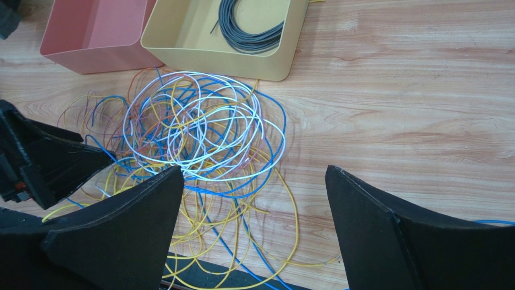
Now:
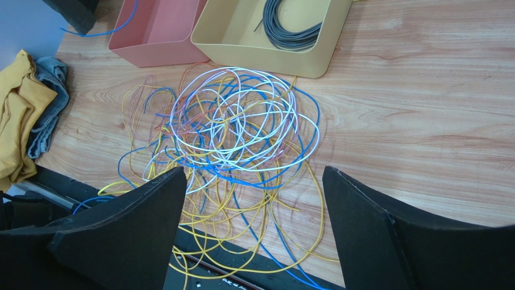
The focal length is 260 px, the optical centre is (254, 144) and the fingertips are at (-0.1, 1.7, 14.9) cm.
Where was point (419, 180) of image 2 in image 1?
[386, 178]
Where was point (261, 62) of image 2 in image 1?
[220, 66]
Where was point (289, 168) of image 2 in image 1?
[258, 176]
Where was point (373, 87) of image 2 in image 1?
[336, 88]
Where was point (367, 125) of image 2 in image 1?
[333, 127]
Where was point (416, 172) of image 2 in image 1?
[383, 170]
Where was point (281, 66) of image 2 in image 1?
[242, 70]
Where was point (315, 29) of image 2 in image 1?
[274, 31]
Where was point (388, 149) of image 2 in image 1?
[355, 149]
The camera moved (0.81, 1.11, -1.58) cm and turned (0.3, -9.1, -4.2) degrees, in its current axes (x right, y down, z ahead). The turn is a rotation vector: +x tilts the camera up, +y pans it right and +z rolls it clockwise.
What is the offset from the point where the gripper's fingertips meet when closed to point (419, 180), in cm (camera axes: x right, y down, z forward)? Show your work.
In image 1: (386, 178)
Lens distortion: small
Corrected for the turn = (386, 178) rotated by (-0.3, 9.1, 4.2) degrees = (440, 195)
Disparity in x = 440 − 419 = 21 px
Pixels from centre = 440 − 254 = 186 px
Depth = (focal length × move right − pixels from centre × move ahead) ÷ disparity = (260 × 0.81 − 186 × (-1.58)) ÷ 21 = (210.6 − (-293.88)) ÷ 21 = 504.48 ÷ 21 = 24.0 cm
Right of the camera ≈ 15.5 cm
Down from the camera ≈ 3.4 cm
From the fingertips = (right, down, depth) − fingertips = (15.5, 3.4, 24.0) − (-0.1, 1.7, 14.9) = (15.6, 1.7, 9.1) cm
Between the fingers? no
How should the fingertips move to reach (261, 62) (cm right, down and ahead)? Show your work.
In image 1: (220, 66)
Lens distortion: small
Corrected for the turn = (220, 66) rotated by (-0.3, 9.1, 4.2) degrees = (267, 67)
Disparity in x = 267 − 261 = 6 px, too small to triangulate
Estimated depth ≈ 32.7 cm
Right of the camera = (x − centre x) × depth ÷ focal length = (261 − 254) × 32.7 ÷ 260 = 0.9 cm
Down from the camera = (y − centre y) × depth ÷ focal length = (62 − 144) × 32.7 ÷ 260 = -10.3 cm
From the fingertips = (right, down, depth) − fingertips = (0.9, -10.3, 32.7) − (-0.1, 1.7, 14.9) = (1.0, -12.0, 17.8) cm
Between the fingers? no
